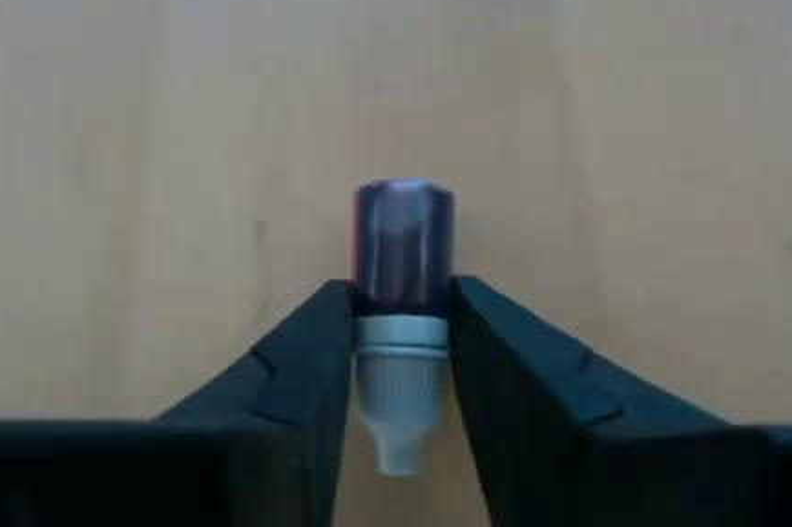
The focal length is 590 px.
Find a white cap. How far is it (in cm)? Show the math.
Position in the image: (400, 338)
Endpoints: (401, 316), (401, 475)
Size in the image = 475 - 316 = 159 px
Real size ≈ 2.6 cm
Distance = focal length · real size / size in the image = 590 · 2.6 / 159 = 9.6 cm
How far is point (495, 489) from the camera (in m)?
0.089
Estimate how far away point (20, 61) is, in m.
0.147
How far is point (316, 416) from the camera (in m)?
0.062
